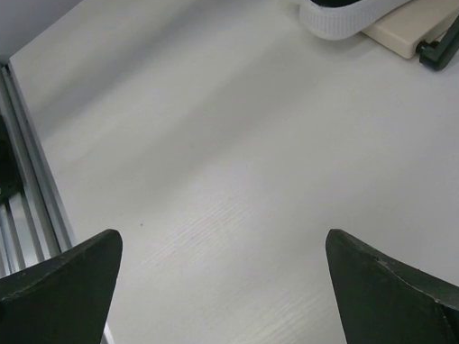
Prompt: Where does the black-and-white sneaker @ x=343, y=4 sit, left or right, with respect to the gripper?
[1] left
[2] right
Response: 2

Prompt: How far ahead of the fingertips, in the direction they point, is the black-and-white sneaker @ x=343, y=4?
[1] 12.3 inches
[2] 6.4 inches
Response: 1

